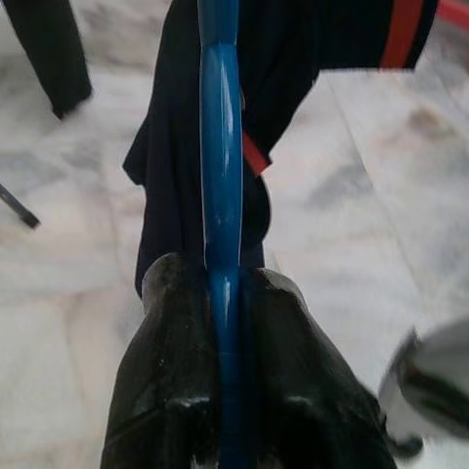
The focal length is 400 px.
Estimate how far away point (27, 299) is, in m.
0.79
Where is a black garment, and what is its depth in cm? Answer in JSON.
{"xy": [45, 24], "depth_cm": 80.5}
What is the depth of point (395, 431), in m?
0.38
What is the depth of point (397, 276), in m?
0.83
